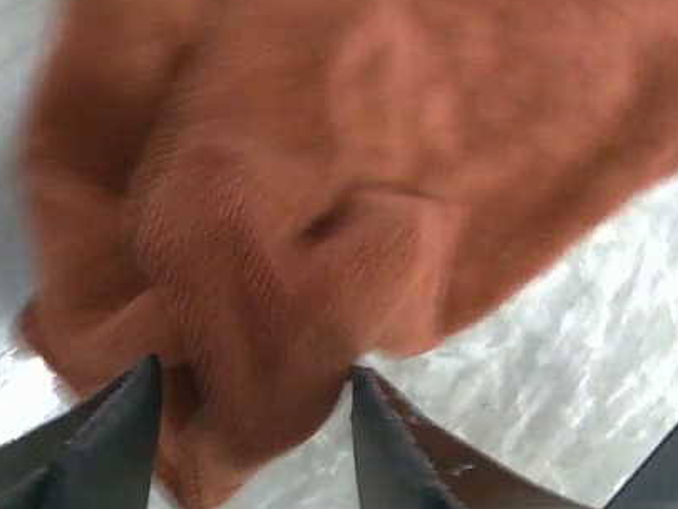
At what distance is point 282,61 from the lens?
0.193 m

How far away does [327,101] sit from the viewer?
201mm

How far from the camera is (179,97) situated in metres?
0.183

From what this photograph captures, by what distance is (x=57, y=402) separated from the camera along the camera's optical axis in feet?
0.674

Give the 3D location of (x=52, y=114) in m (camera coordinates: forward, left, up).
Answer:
(0.181, 0.081, 0.039)

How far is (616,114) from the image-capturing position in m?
0.291

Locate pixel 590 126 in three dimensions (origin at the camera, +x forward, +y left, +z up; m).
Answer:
(0.284, -0.103, 0.052)

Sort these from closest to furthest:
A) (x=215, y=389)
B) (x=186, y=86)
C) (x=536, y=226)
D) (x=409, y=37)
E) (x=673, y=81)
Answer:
(x=215, y=389)
(x=186, y=86)
(x=409, y=37)
(x=536, y=226)
(x=673, y=81)

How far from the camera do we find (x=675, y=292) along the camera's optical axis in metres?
0.344

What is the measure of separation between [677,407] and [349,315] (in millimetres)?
272

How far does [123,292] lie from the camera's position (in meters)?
0.175

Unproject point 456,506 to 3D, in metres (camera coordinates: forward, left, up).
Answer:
(0.071, -0.013, -0.028)

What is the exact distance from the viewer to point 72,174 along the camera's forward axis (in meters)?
0.180

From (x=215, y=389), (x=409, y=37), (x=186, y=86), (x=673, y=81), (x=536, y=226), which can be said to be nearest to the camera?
(x=215, y=389)

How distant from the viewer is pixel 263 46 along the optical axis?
19.1 cm

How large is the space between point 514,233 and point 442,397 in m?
0.076

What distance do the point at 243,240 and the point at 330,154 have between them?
0.045 meters

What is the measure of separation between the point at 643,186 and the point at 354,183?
153 millimetres

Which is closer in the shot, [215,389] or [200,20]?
[215,389]

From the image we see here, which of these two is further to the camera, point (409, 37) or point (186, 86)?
point (409, 37)

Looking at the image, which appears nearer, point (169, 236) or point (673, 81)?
point (169, 236)

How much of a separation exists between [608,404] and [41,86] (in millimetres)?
298
